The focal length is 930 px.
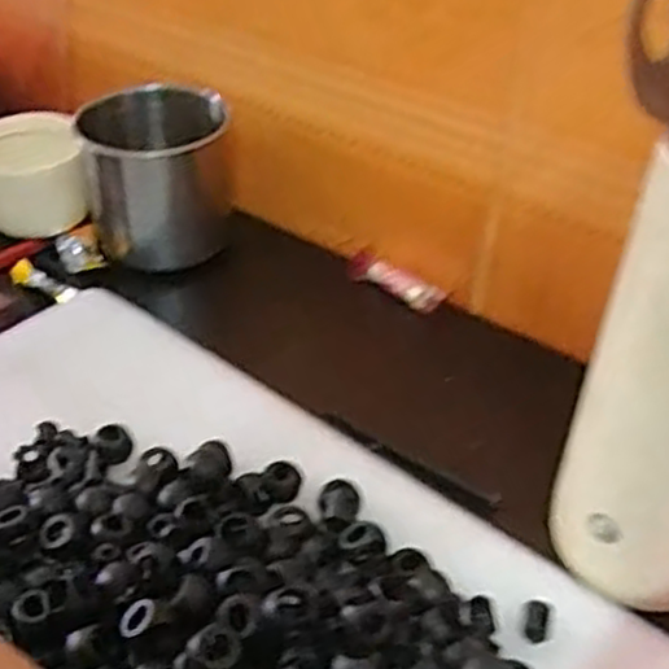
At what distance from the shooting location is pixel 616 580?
34.3 centimetres

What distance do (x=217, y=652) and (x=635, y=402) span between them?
0.16 m

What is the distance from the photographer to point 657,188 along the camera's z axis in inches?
11.10

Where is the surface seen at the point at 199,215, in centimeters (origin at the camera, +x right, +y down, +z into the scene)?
(-8.0, -6.7, 54.0)

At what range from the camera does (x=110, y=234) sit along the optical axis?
517 millimetres

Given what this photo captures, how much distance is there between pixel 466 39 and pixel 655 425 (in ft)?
0.69

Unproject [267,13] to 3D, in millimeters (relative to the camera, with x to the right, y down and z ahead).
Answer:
(-36, -165, 498)

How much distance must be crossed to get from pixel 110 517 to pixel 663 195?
220 millimetres

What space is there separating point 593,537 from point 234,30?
0.33 meters

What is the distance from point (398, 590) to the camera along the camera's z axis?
1.055 feet

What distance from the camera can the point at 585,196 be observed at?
444 mm

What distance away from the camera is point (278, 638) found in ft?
0.95

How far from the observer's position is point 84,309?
18.79 inches

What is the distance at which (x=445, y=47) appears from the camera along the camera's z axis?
449 millimetres

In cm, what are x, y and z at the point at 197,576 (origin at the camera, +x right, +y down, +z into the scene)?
(-4.8, 8.4, 31.3)

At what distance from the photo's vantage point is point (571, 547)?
35.4 centimetres

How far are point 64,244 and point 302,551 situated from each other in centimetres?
25.9
